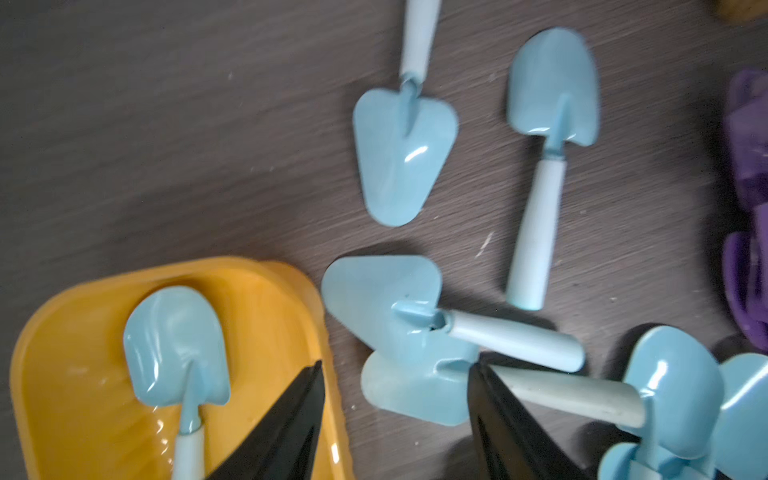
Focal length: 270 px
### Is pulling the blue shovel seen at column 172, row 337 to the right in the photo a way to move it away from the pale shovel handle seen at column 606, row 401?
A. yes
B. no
B

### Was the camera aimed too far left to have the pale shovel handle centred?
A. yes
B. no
A

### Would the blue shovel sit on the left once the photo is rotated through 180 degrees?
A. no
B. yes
A

